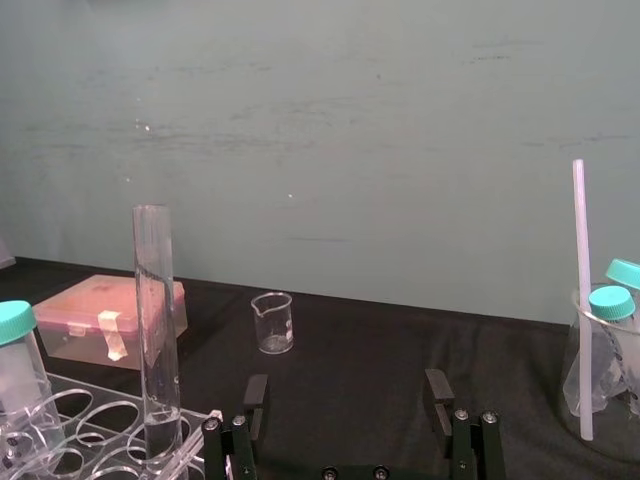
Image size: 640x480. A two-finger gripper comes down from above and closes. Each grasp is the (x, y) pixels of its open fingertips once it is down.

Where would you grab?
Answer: [[244, 331], [303, 323]]

